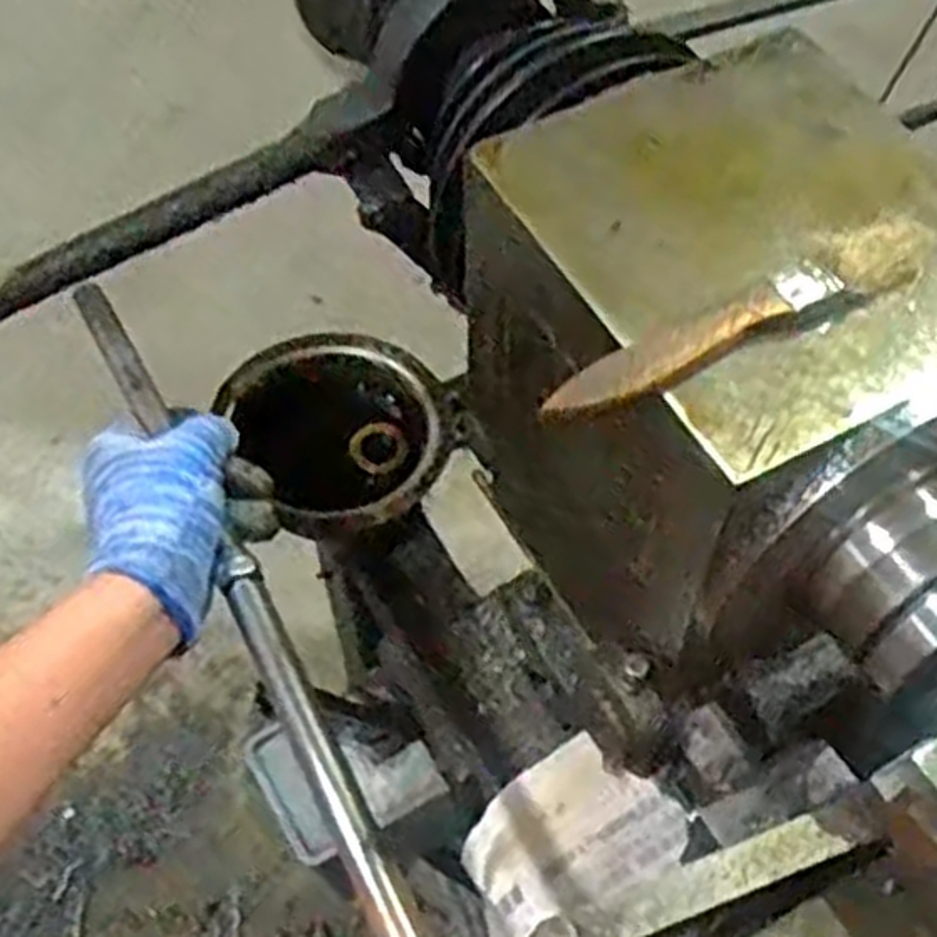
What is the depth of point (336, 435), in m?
0.657
